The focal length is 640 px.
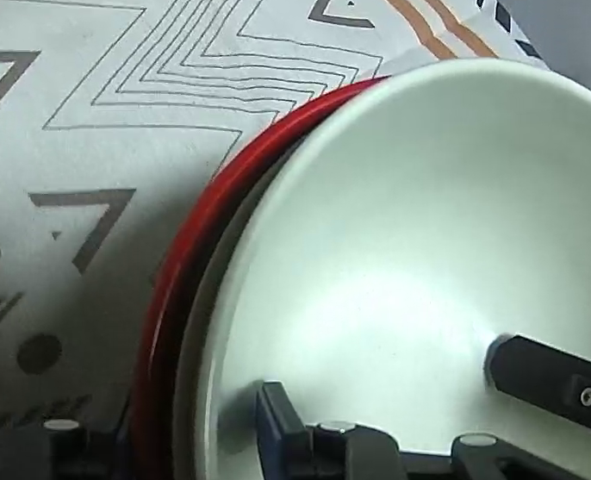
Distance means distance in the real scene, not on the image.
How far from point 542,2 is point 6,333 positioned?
3.296ft

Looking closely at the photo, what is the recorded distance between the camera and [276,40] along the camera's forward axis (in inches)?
13.21

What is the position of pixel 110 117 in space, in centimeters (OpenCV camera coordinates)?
(-8.2, -5.6, 27.7)

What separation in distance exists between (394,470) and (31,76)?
0.25m

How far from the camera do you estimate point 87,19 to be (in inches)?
11.62

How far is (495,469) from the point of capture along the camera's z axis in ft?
0.29

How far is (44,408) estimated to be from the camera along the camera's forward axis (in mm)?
221

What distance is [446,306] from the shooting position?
197mm

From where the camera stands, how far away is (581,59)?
38.09 inches

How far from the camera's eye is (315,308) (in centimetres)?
17.8

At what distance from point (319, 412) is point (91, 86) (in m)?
0.19

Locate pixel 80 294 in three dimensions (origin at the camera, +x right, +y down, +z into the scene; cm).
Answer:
(-8.4, 2.2, 24.3)

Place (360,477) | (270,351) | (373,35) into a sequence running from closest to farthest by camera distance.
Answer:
(360,477) → (270,351) → (373,35)

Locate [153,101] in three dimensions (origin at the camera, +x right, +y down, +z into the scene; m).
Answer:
(-0.065, -0.065, 0.290)

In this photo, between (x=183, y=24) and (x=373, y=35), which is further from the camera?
(x=373, y=35)

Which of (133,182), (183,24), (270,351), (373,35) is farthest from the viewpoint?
(373,35)

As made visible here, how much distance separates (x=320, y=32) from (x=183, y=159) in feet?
0.41

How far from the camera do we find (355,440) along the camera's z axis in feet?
0.33

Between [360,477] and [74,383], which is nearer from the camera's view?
[360,477]

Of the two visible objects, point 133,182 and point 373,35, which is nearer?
point 133,182

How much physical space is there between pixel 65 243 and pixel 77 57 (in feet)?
0.32

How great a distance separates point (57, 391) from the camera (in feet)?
0.74

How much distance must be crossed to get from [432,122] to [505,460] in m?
0.09
